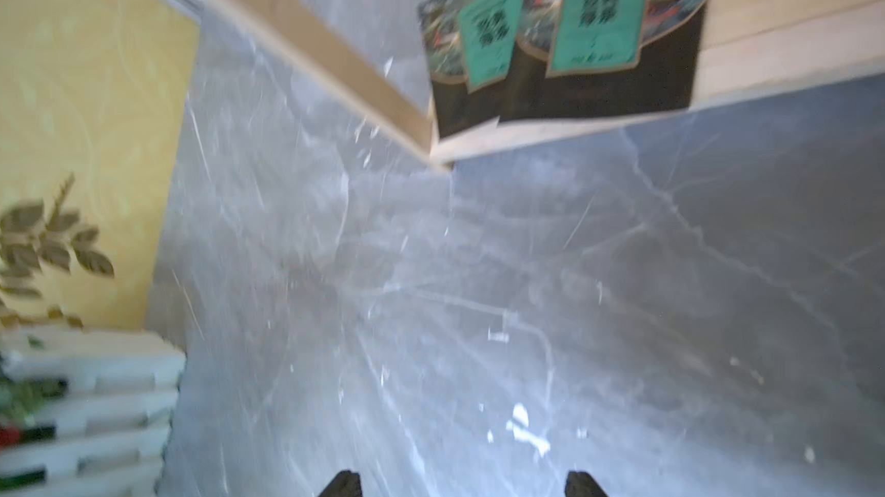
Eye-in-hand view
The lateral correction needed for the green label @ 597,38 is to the right.
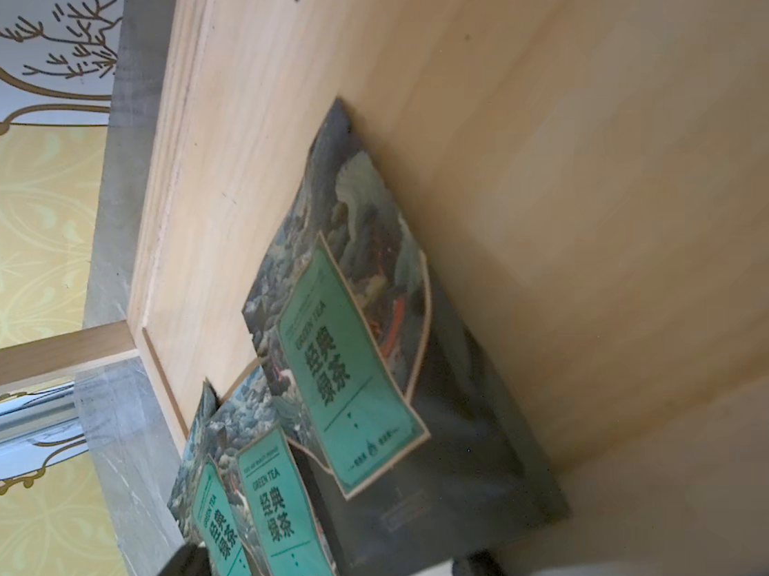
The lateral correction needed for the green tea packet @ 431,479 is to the right.
